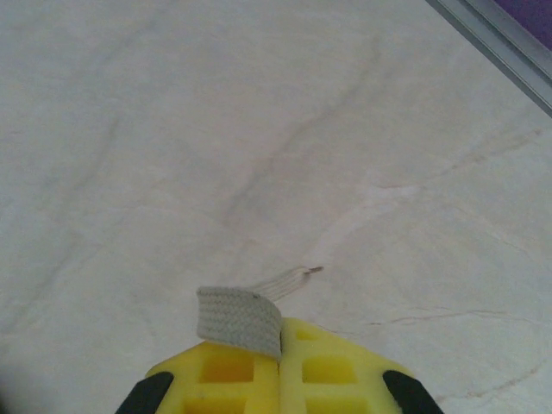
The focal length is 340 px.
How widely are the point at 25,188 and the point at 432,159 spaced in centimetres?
31.1

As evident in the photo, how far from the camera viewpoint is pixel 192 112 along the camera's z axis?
0.26 m

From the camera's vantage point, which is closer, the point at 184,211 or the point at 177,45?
the point at 184,211

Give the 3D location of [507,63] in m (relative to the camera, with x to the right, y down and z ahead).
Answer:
(0.160, -0.099, 0.228)

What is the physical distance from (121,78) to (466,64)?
0.26 meters

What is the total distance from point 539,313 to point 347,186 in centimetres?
13.1

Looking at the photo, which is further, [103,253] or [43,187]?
[43,187]

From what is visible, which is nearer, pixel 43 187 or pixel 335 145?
pixel 335 145

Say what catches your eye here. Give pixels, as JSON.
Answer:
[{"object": "flat woven cloth lace", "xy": [237, 314]}]

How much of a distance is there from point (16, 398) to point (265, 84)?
0.945ft

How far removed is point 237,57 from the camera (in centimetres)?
26.1

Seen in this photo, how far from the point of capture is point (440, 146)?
0.22 m

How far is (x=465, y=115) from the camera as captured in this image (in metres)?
0.22

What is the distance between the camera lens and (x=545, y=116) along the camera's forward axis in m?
0.21

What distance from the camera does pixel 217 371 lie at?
7.3 cm

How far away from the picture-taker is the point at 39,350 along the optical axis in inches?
9.61

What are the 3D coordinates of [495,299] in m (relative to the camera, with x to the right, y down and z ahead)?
(0.131, 0.054, 0.196)

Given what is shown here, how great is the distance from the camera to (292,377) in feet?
0.20
